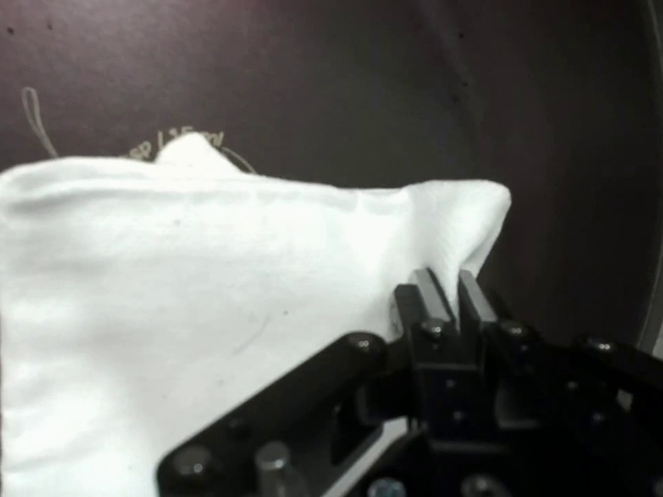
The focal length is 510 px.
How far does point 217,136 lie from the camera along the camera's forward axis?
18.0 cm

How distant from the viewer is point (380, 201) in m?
0.174

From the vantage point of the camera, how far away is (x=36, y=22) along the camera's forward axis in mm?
163

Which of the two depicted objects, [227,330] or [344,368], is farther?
[227,330]

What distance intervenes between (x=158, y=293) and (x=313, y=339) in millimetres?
53

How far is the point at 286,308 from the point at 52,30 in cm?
11.6

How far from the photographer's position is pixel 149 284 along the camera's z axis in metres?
0.166

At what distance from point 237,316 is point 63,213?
0.204 ft

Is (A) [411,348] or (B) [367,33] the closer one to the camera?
(A) [411,348]

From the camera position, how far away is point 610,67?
150 mm

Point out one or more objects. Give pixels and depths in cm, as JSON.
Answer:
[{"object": "printed marking", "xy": [141, 150], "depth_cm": 17.5}, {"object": "white cloth", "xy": [181, 296], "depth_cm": 16.9}]

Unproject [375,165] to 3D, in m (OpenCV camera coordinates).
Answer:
(0.017, -0.032, 0.194)

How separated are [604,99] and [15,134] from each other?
0.612 ft

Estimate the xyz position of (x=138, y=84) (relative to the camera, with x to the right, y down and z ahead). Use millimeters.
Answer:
(-64, -55, 172)

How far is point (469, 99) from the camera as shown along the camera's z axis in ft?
0.642

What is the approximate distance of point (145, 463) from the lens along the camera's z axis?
0.553 feet

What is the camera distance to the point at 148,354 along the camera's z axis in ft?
0.555

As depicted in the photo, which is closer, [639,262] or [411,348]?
[411,348]
